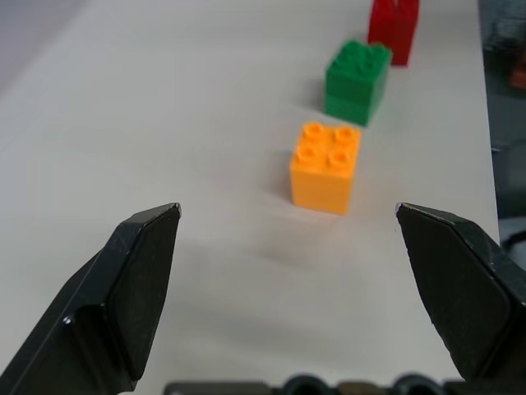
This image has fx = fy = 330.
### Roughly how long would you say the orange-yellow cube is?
approx. 44 mm

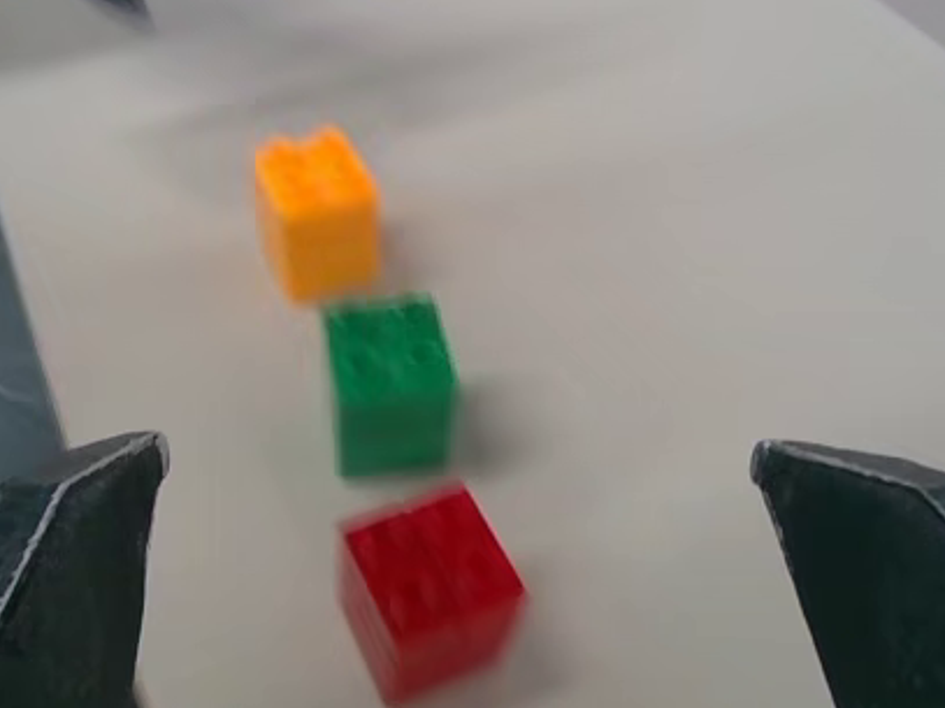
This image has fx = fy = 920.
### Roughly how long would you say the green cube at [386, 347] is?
approx. 45 mm

